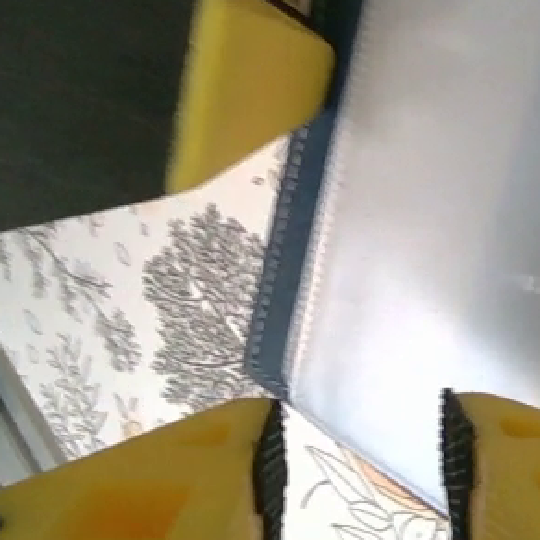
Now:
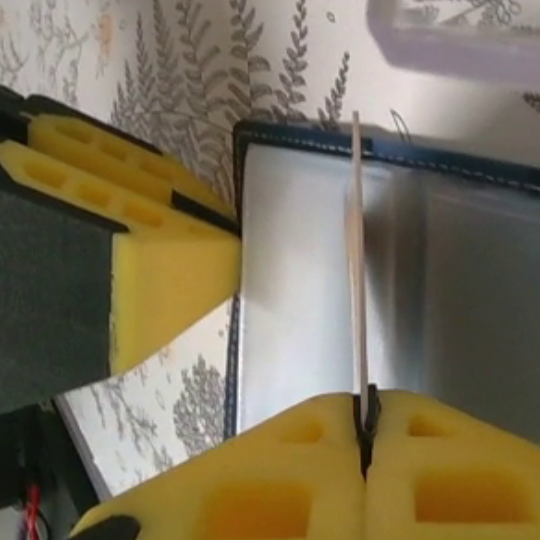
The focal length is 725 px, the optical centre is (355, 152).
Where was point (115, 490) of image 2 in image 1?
[16, 359]
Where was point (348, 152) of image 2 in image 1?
out of view
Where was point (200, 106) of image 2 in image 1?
out of view
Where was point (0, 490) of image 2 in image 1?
out of view
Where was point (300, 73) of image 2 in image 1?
out of view
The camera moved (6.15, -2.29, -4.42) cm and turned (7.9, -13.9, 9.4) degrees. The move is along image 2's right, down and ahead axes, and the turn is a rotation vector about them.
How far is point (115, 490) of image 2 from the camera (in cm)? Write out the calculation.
Match in image 1: (16, 359)
Lens distortion: small
Without the rotation = (16, 359) rotated by (-7.9, 13.9, -9.4) degrees = (244, 491)
Parallax in x = 244 - 115 = 129 px
Pixels from centre = 244 - 355 = -111 px
Depth = (focal length * move right - pixels from centre * move ahead) / parallax = (725 * 6.15 - (-111) * (-4.42)) / 129 = (4458.75 - 490.62) / 129 = 3968.13 / 129 = 30.8 cm
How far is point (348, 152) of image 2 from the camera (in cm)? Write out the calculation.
Match in image 1: out of view, so can't triangulate
Estimated depth ~ 15.3 cm
